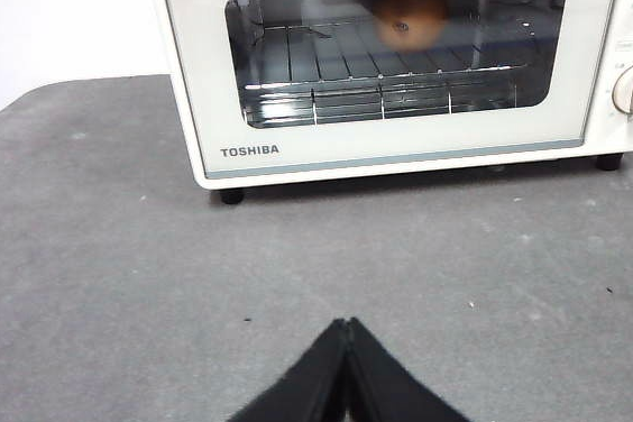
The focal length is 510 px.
* **wrist image vertical delta from the gripper's centerline to the oven seen at (550, 71):** 51 mm up.
* **the oven seen at (550, 71) offset from gripper (L/R):** 146 mm to the right.
* **the oven seen at (550, 71) camera distance:** 366 mm.
